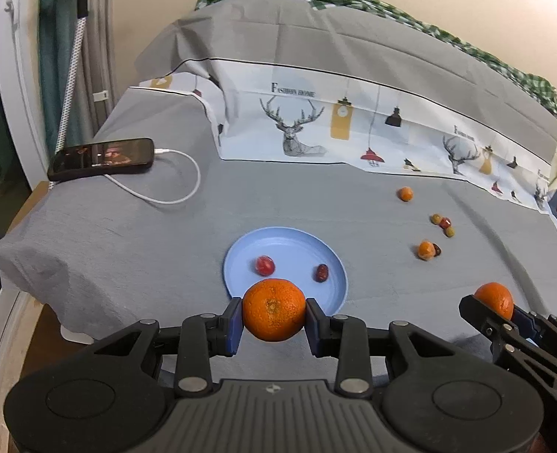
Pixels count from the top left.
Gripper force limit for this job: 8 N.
The shallow pale-blue round plate seen at column 283, row 239 vs the grey cloth-covered table seen at column 135, row 250: is the first one farther from the camera? Answer yes or no.
=> yes
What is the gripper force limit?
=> The gripper force limit is 8 N.
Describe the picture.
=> Black gripper parts reach over a grey cloth-covered surface with a round plate, scattered orange and dark red fruit-like items, a phone on a cable and a white strip printed with deer.
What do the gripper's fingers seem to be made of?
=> They seem to be made of black plastic.
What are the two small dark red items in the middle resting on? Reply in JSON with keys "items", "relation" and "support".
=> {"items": "two small dark red items", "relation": "on", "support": "round pale-blue plate"}
